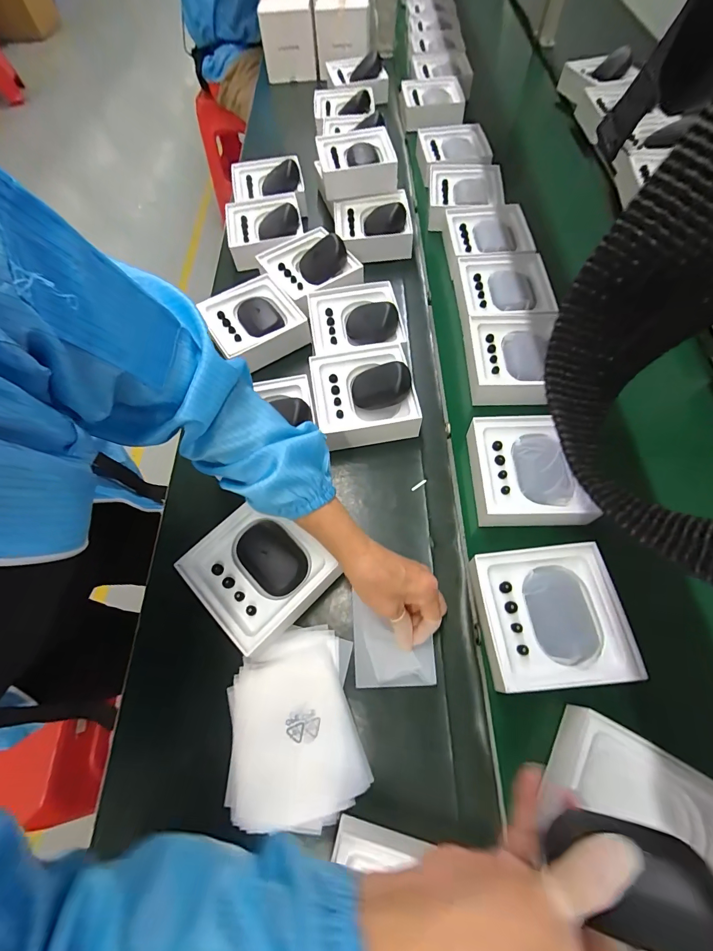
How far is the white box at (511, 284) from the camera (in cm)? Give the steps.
Edges: (454, 289), (550, 282)
Real size ≈ 15.9 cm
Size in pixels = √((550 - 454)² + (289 - 282)²) = 96 px
Focal length ≈ 380 px
Distance from the camera = focal length · real size / size in pixels = 380 · 15.9 / 96 = 62.9 cm
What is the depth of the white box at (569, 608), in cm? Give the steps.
Edges: (481, 630), (624, 612)
Real size ≈ 15.4 cm
Size in pixels = √((624 - 481)² + (630 - 612)²) = 144 px
Distance from the camera = focal length · real size / size in pixels = 380 · 15.4 / 144 = 40.6 cm
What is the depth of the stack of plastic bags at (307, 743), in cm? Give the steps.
Edges: (298, 628), (298, 834)
Real size ≈ 21.0 cm
Size in pixels = 834 - 628 = 206 px
Distance from the camera = focal length · real size / size in pixels = 380 · 21.0 / 206 = 38.7 cm
